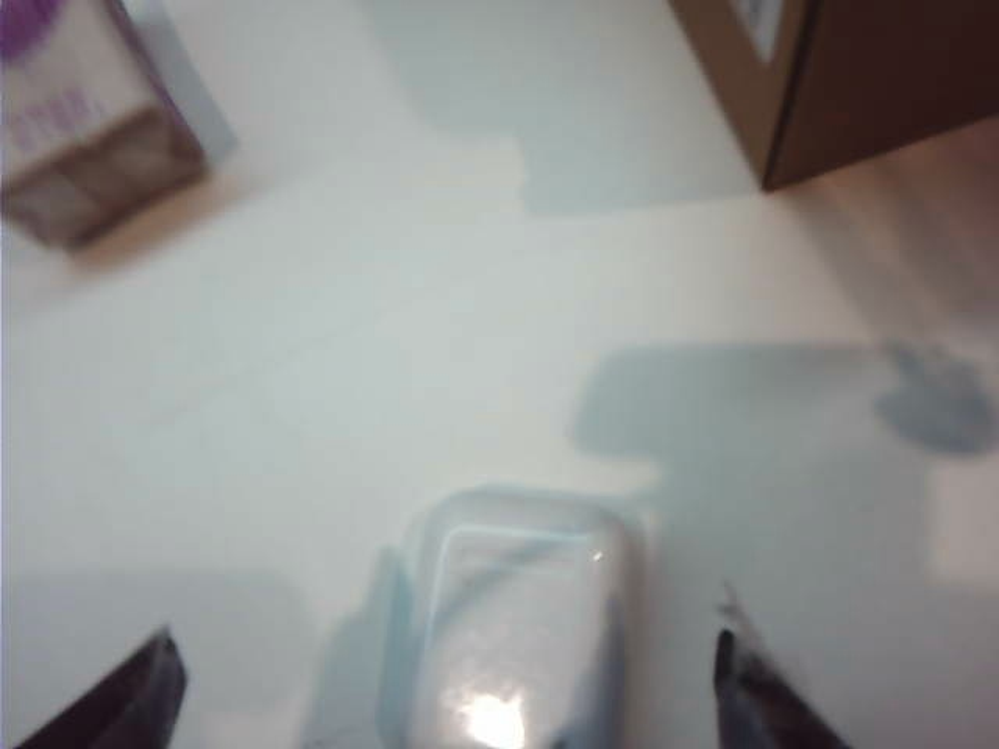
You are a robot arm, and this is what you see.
**Q: lateral offset of the earphone case seen at (515, 624) from the end effector's fingertips.**
right by 0.010m

**Forward gap along the gripper's pointing direction between gripper tips and the earphone case seen at (515, 624)?**
~0.030m

